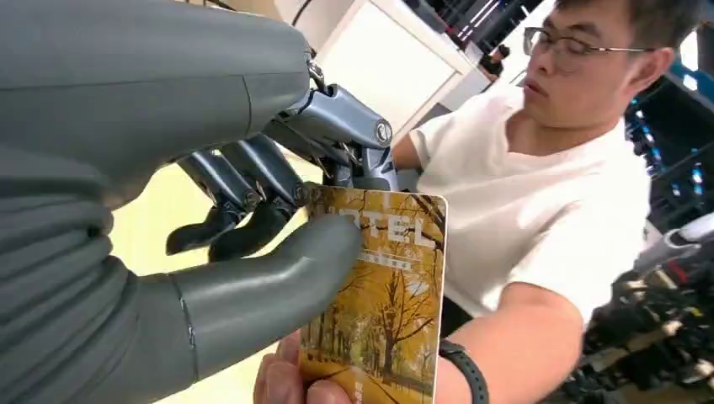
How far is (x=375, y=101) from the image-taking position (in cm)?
51.1
